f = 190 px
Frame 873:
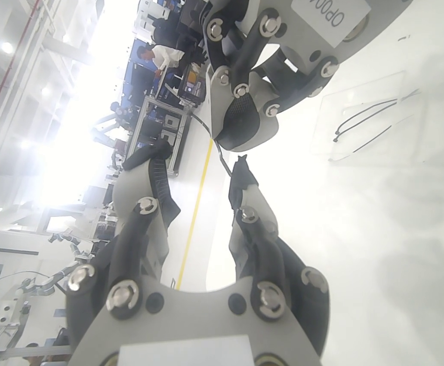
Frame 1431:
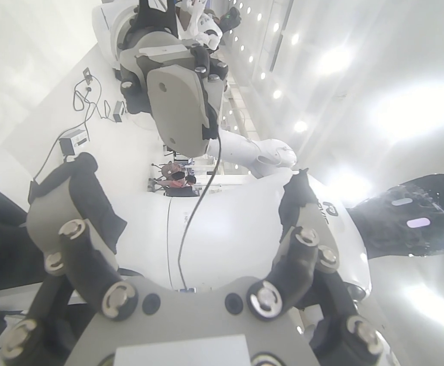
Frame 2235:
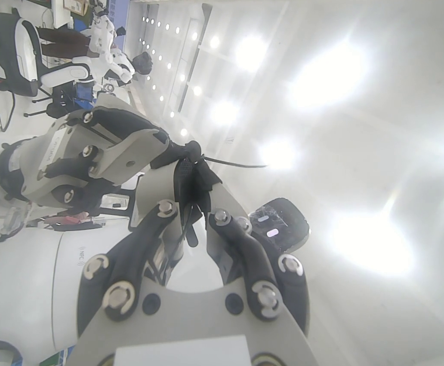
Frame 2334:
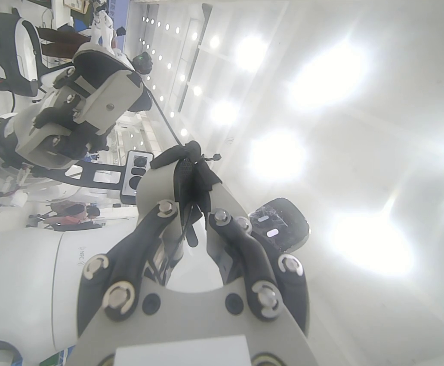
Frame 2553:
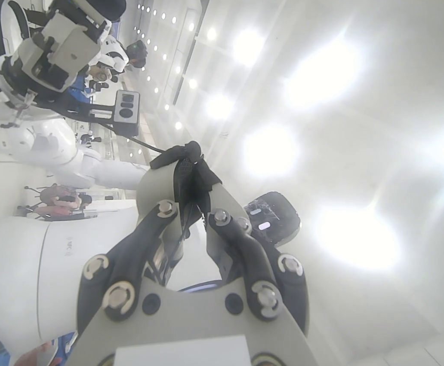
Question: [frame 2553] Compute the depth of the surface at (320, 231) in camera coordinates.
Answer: about 284.0 centimeters

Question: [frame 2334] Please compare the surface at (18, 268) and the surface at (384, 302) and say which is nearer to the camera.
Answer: the surface at (18, 268)

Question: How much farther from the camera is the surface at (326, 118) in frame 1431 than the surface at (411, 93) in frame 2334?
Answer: 233.6 centimeters

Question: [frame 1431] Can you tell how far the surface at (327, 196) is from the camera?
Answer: about 46.1 centimeters

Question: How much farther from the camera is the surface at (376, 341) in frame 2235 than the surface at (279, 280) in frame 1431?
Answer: 233.0 centimeters

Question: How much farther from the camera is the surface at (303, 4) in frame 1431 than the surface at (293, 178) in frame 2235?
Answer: 116.0 centimeters

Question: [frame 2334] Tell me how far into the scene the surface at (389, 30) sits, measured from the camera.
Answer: about 207.1 centimeters

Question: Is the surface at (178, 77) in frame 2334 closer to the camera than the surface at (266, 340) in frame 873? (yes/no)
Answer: no

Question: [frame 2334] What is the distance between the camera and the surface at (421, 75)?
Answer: about 198.9 centimeters

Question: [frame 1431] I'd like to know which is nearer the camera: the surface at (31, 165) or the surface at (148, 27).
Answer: the surface at (148, 27)

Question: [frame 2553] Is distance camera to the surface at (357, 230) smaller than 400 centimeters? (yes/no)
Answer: yes

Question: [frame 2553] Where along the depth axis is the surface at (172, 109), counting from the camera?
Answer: about 589.7 centimeters

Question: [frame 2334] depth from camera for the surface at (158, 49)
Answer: about 601.2 centimeters

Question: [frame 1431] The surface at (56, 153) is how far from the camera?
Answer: about 120.8 centimeters

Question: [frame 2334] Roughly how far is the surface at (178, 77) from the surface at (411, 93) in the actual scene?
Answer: about 531.6 centimeters

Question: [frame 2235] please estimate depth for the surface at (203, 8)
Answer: about 444.2 centimeters

